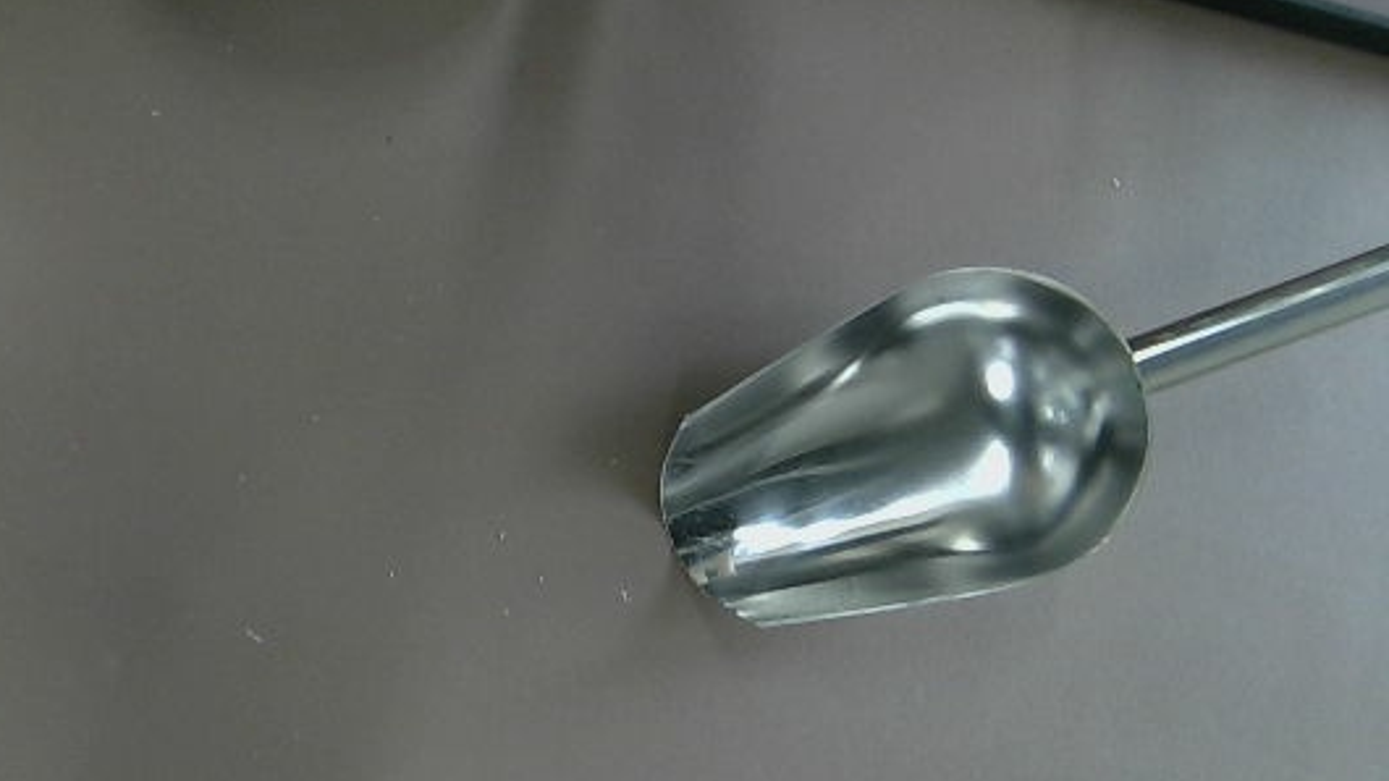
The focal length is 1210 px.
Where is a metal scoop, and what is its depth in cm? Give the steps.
Pixel: (918, 446)
Edges: (986, 269), (1082, 555)
Size in the image = sqrt((1082 - 986)**2 + (555 - 269)**2) = 302 px
Actual size ~ 9.2 cm
Distance = focal length * actual size / size in the image = 1210 * 9.2 / 302 = 36.9 cm
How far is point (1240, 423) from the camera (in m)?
0.418
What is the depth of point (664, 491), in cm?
39.4
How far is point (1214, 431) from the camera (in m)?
0.417
